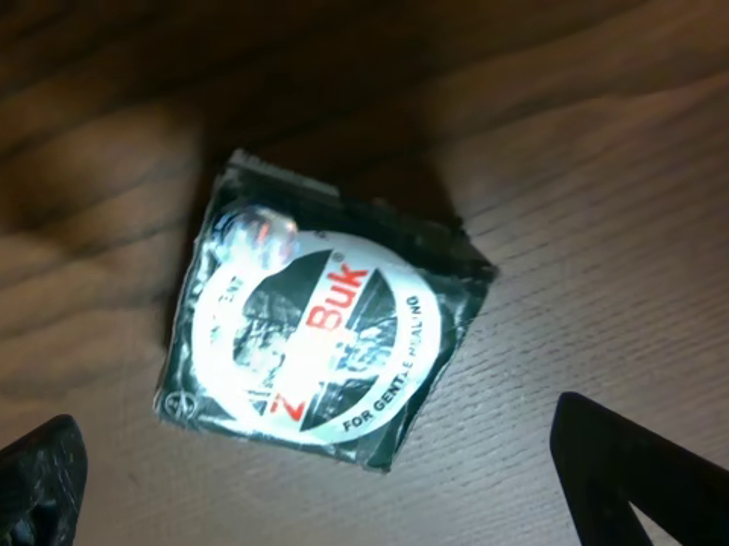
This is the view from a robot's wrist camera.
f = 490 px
What is the depth value of the dark green packet @ (x=334, y=288) in mm?

About 103 millimetres.

Before I do anything, I need to know how wide the dark green packet @ (x=334, y=288) is. (in mm)

About 61 millimetres.

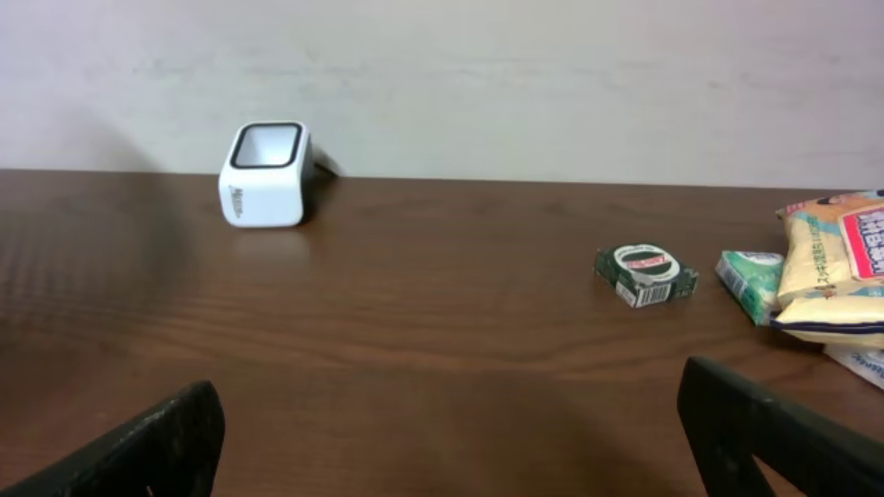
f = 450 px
What is the depth value of the yellow snack bag @ (x=830, y=296) in mm?

About 302 millimetres.

Before I do anything, I need to know how wide the small green box @ (x=649, y=278) is. (in mm)

About 66 millimetres.

